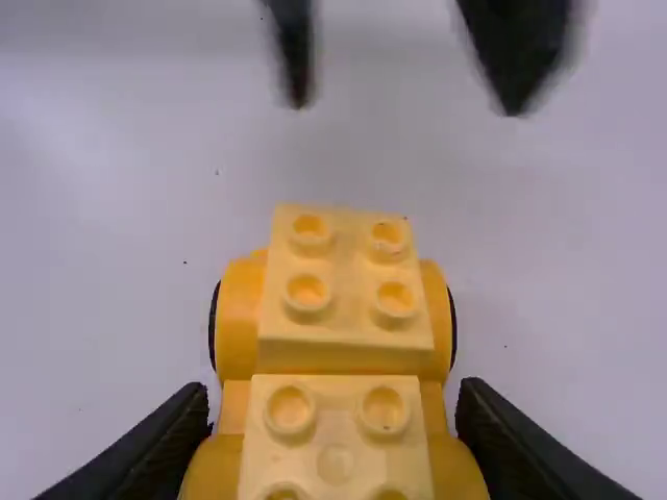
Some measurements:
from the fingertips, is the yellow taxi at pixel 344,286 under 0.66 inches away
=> No.
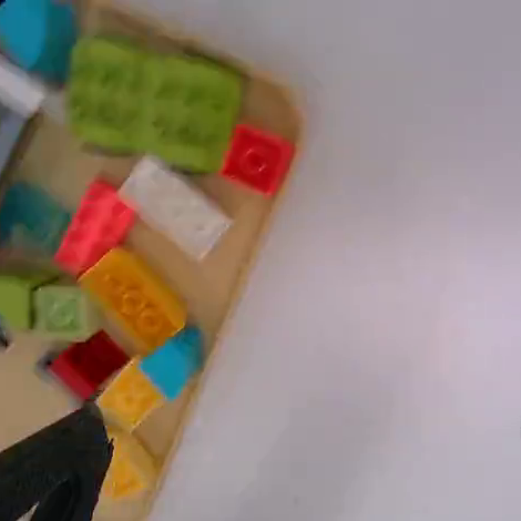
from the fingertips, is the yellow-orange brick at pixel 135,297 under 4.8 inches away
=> No.
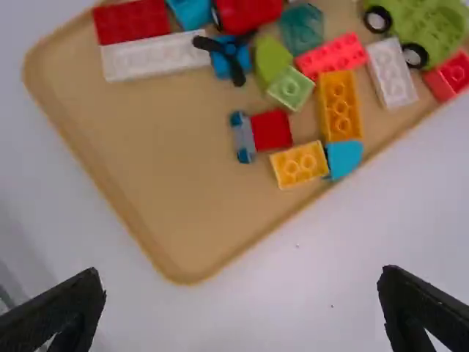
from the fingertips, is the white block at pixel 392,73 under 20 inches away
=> Yes.
